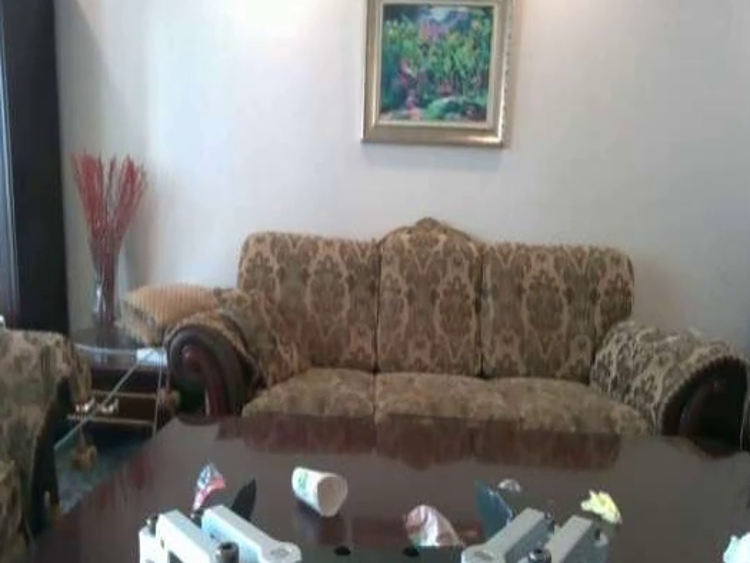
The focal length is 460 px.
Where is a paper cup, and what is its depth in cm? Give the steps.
Position in the image: (319, 490)
Edge pixels: (291, 475), (344, 502)
Size in the image = sqrt((344 - 291)**2 + (502 - 475)**2) = 59 px
Real size ~ 12.1 cm
Distance from the camera = focal length * real size / size in the image = 460 * 12.1 / 59 = 94.3 cm
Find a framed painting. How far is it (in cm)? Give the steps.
Position in the image: (437, 45)
Edge pixels: (365, 64), (508, 69)
Size in the image = sqrt((508 - 365)**2 + (69 - 64)**2) = 143 px
Real size ~ 78.5 cm
Distance from the camera = focal length * real size / size in the image = 460 * 78.5 / 143 = 252.5 cm
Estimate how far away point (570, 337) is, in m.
2.30
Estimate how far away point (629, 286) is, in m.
2.31
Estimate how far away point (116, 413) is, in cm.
204.0
